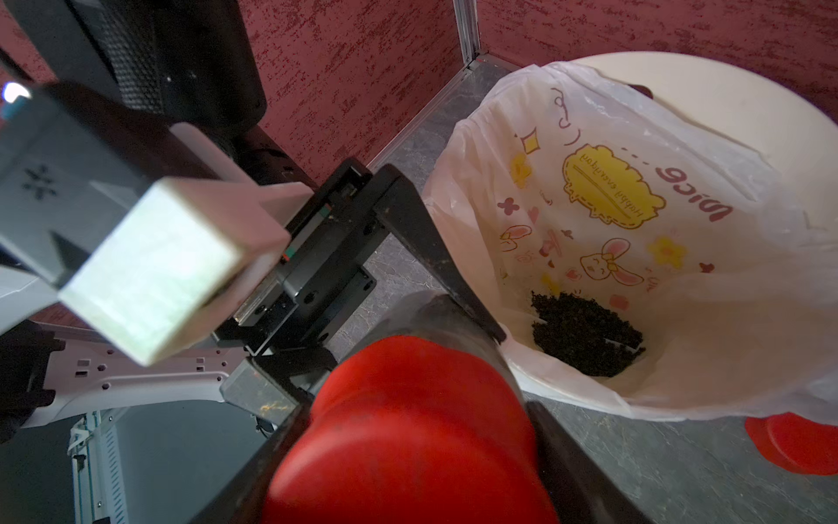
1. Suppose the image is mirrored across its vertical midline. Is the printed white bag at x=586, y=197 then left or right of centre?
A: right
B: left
B
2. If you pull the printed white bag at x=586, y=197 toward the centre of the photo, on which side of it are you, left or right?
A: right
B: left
B
